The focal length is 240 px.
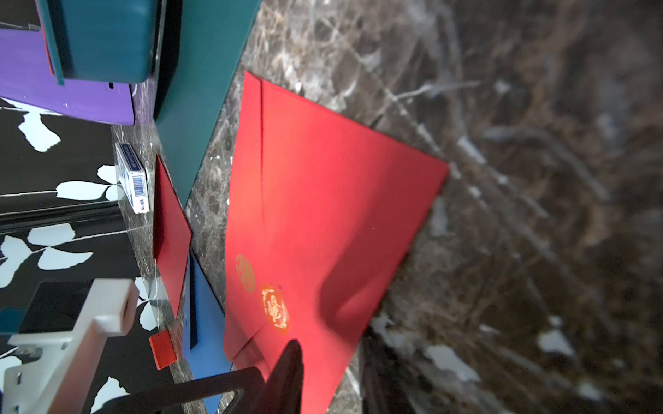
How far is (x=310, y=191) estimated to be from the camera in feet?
0.329

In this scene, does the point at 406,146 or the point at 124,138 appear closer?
the point at 406,146

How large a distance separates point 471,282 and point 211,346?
27.8cm

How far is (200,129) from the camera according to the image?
17.6 centimetres

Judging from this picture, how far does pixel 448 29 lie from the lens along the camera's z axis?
0.060 m

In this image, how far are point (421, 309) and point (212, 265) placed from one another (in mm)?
191

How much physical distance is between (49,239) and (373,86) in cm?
88.8

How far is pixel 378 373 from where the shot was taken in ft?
0.234

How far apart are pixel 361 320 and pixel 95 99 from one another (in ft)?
1.301

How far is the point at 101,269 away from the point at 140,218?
12.37 inches

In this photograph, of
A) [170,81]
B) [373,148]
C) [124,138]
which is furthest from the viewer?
[124,138]

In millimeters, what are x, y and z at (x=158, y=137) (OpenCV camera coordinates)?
(-191, -71, 262)

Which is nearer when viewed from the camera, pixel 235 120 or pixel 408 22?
pixel 408 22

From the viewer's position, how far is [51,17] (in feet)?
0.506

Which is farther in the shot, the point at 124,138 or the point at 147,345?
the point at 147,345

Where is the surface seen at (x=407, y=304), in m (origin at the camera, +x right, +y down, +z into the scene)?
(0.026, 0.031, 0.081)

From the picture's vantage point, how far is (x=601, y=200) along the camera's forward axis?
4.7cm

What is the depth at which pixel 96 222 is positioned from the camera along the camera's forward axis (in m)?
0.652

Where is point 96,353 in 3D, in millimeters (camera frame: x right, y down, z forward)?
(-147, 86, 145)

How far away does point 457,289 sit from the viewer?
69mm

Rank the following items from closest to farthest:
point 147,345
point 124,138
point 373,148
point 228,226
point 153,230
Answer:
1. point 373,148
2. point 228,226
3. point 153,230
4. point 124,138
5. point 147,345

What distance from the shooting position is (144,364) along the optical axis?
55.3 cm
